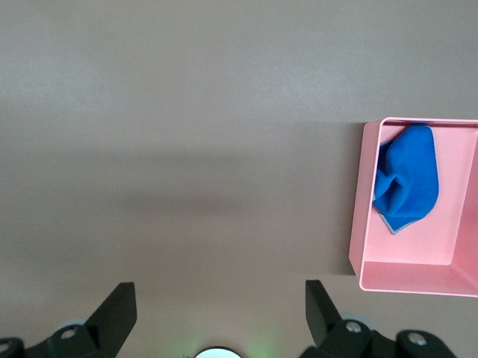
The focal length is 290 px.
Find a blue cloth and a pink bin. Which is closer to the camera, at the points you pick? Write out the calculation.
Blue cloth: at (405, 194), depth ≈ 53.1 cm
Pink bin: at (430, 257), depth ≈ 62.7 cm
Comparison: 53.1 < 62.7
Closer to the camera: blue cloth
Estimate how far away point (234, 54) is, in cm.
56.4
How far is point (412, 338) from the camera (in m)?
0.095
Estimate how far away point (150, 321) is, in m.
0.707
